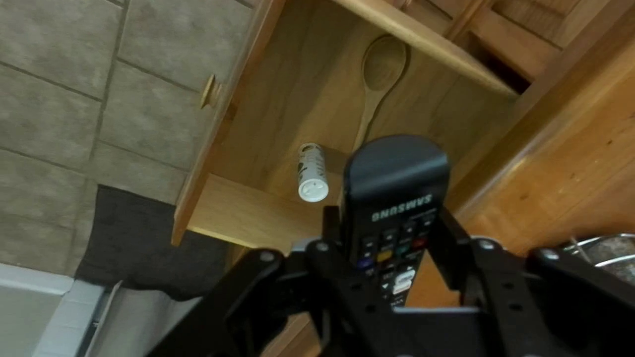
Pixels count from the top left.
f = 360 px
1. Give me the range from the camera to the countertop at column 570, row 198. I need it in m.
0.313 m.
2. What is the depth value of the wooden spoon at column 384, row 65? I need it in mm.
Roughly 481 mm.
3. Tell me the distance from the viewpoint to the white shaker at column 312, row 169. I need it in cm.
About 50.1 cm from the camera.
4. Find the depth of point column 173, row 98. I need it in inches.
The camera is 45.2 in from point column 173, row 98.
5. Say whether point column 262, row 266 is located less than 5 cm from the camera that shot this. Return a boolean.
false
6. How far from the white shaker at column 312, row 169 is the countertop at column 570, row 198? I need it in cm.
That's roughly 29.6 cm.
